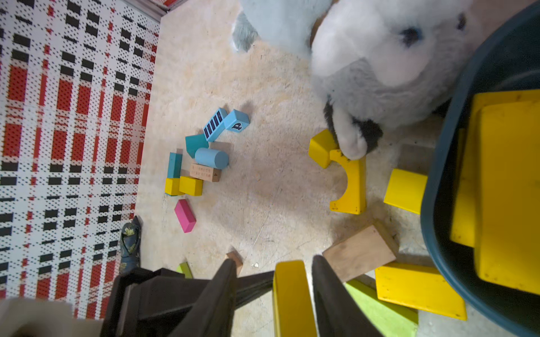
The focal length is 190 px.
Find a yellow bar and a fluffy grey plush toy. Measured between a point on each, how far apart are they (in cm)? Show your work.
Yellow bar: at (411, 286), depth ≈ 16.0 cm
Fluffy grey plush toy: at (389, 53), depth ≈ 11.8 cm
Gap across the image ≈ 16.7 cm
Depth gap = 16.0 - 11.8 = 4.2 cm
Total distance = sqrt(gap across the image^2 + depth gap^2) = sqrt(16.7^2 + 4.2^2) = 17.2 cm
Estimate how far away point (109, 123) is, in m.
0.54
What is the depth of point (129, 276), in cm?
12.8
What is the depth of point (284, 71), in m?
0.27
